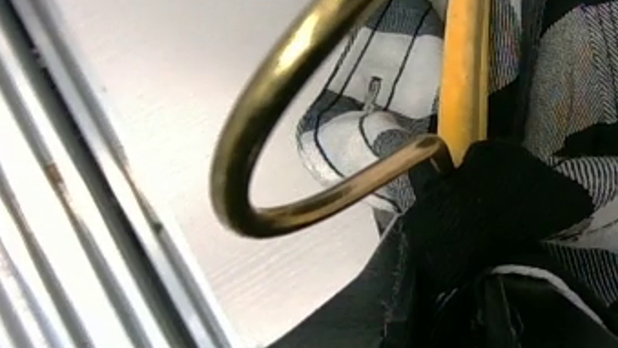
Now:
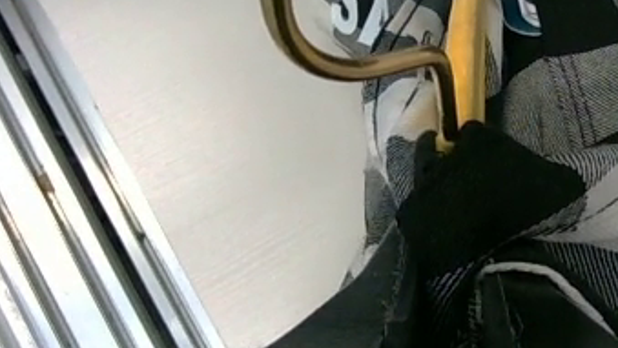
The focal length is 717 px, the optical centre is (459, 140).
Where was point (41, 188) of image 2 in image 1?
[51, 179]
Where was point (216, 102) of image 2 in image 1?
[229, 81]
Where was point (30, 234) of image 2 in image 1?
[40, 230]
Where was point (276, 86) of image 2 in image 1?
hidden
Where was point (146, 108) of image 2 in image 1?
[157, 90]
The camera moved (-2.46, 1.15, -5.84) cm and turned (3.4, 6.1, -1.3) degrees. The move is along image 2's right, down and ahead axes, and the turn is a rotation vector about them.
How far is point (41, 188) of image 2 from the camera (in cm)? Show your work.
Same point in image 1: (51, 179)
Lens distortion: small
With the camera's turn undone = (51, 179) rotated by (-3.4, -6.1, 1.3) degrees = (-61, 215)
Parallax in x = -61 - 41 = -102 px
Pixels from centre = -61 - 459 = -520 px
Depth = (focal length · move right - pixels from centre · move ahead) / parallax = (717 · (-2.46) - (-520) · (-5.84)) / (-102) = (-1763.82 - 3036.8) / (-102) = -4800.62 / (-102) = 47.1 cm
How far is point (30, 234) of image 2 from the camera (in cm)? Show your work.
Same point in image 1: (40, 230)
Lens distortion: small
With the camera's turn undone = (40, 230) rotated by (-3.4, -6.1, 1.3) degrees = (-77, 271)
Parallax in x = -77 - 30 = -107 px
Pixels from centre = -77 - 459 = -536 px
Depth = (focal length · move right - pixels from centre · move ahead) / parallax = (717 · (-2.46) - (-536) · (-5.84)) / (-107) = (-1763.82 - 3130.24) / (-107) = -4894.06 / (-107) = 45.7 cm
